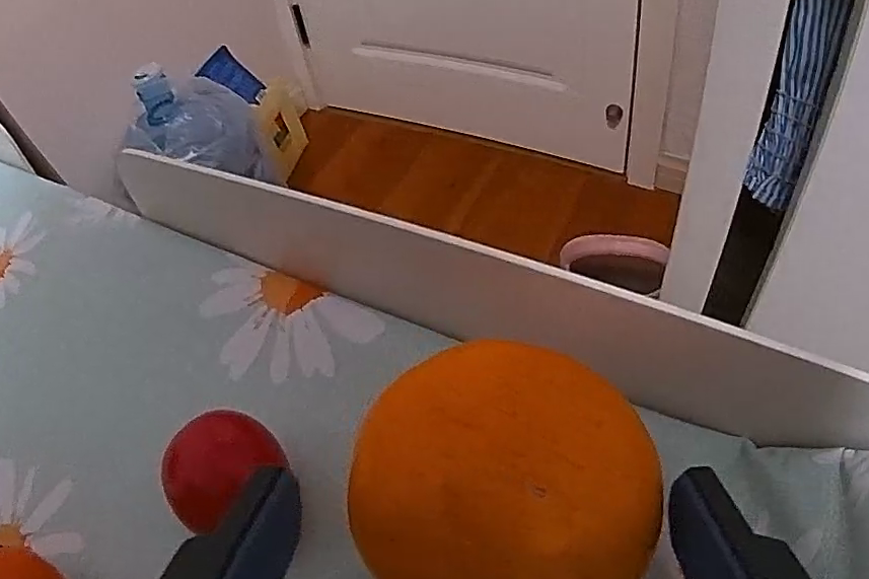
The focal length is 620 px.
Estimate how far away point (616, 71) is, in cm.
104.1
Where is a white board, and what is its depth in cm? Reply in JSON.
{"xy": [479, 274], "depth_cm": 13.9}
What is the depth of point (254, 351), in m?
0.170
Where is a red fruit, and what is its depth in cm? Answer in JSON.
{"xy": [213, 463], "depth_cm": 12.6}
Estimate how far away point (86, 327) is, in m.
0.182
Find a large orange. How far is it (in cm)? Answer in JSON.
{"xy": [502, 492], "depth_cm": 9.6}
